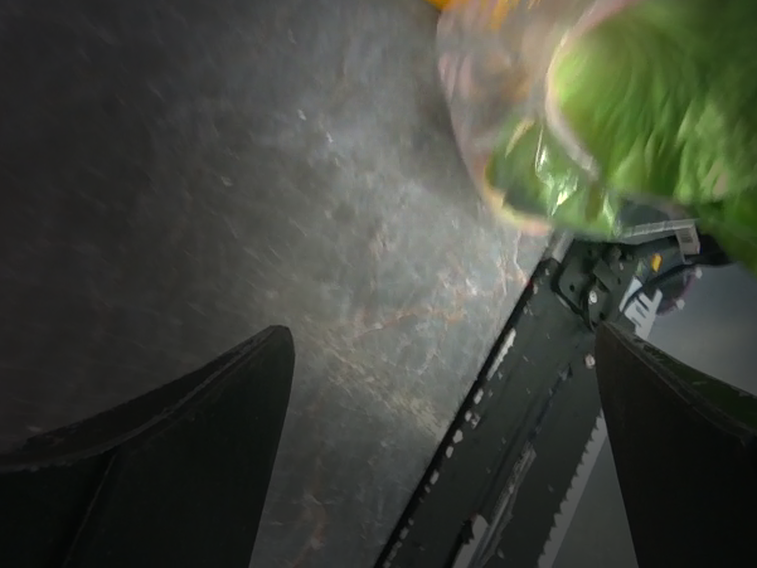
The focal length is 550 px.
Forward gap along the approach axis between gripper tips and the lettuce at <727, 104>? 8.9 centimetres
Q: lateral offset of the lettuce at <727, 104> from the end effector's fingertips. 10.3 centimetres right
